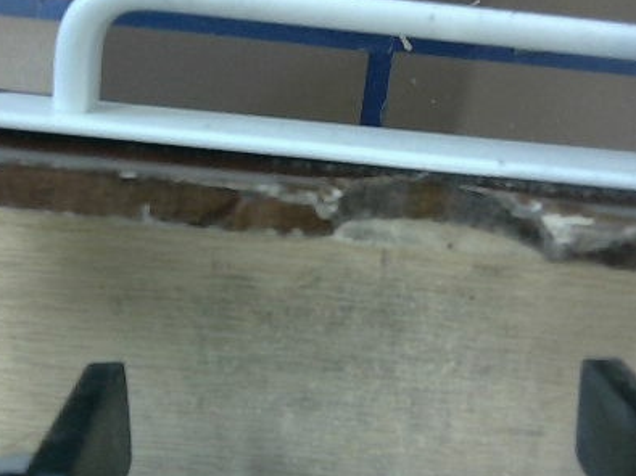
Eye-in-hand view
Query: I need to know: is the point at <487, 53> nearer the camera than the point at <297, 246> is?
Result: no
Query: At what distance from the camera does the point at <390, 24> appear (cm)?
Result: approx. 18.1 cm
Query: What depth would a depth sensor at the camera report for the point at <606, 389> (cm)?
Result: approx. 13.2 cm
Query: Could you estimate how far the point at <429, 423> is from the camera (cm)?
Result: approx. 24.2 cm
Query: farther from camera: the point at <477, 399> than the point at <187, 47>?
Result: no
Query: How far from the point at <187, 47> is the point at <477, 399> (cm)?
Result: approx. 18.2 cm
